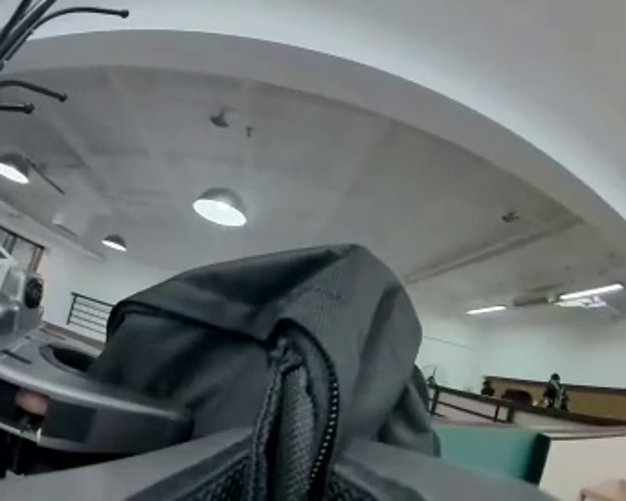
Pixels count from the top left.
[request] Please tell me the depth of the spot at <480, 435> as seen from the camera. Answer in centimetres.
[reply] About 64.5 cm.
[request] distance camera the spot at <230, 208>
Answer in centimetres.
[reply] About 242.5 cm.
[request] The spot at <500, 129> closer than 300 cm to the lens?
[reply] Yes.
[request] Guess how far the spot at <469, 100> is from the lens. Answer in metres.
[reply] About 1.057 m.
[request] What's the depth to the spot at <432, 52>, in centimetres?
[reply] About 112.0 cm.
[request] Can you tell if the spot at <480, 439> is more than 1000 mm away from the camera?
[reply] No.
